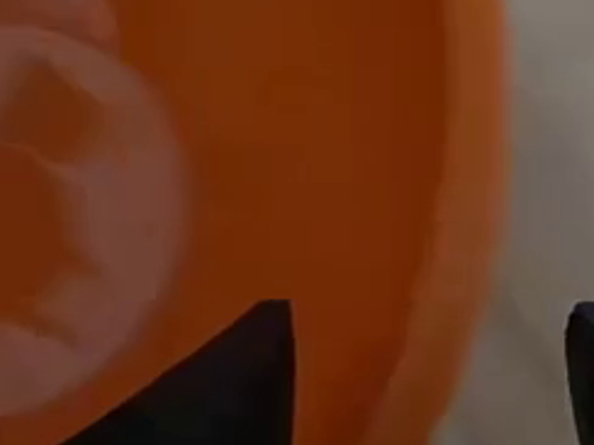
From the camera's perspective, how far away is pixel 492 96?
102 millimetres

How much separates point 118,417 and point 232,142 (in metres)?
0.103

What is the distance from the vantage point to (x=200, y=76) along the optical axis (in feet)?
0.578

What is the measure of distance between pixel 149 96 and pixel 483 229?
0.105 metres

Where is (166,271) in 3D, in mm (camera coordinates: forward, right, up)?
(172, -27, -10)

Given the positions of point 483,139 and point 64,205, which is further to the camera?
point 64,205

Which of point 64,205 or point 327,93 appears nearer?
point 327,93

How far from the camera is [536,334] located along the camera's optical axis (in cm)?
18.0

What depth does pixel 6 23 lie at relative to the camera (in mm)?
188

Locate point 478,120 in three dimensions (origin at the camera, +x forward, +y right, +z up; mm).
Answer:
(101, 24, 13)

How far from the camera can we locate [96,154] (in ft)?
0.594

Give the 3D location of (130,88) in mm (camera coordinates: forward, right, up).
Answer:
(183, -38, 31)

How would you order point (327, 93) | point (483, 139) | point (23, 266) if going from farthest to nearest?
point (23, 266), point (327, 93), point (483, 139)

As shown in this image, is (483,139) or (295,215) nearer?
(483,139)

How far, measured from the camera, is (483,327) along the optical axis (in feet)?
0.598

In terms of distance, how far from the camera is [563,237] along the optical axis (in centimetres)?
18.5

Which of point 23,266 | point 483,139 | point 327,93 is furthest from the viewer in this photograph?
point 23,266

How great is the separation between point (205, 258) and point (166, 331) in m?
0.017

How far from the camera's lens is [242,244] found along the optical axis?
165mm

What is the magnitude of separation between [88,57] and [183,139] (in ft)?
0.104

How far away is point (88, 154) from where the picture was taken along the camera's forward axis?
0.594 ft

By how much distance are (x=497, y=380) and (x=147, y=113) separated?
0.329 ft

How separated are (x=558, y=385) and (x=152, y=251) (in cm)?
9.6
